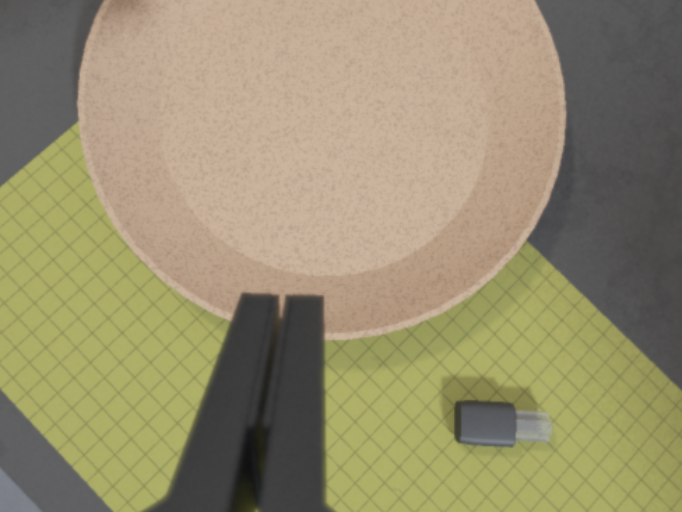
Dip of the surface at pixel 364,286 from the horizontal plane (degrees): 35
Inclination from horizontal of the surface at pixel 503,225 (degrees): 38
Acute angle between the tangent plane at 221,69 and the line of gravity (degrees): 90
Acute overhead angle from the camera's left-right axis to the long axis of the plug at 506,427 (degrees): 3
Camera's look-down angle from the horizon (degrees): 80
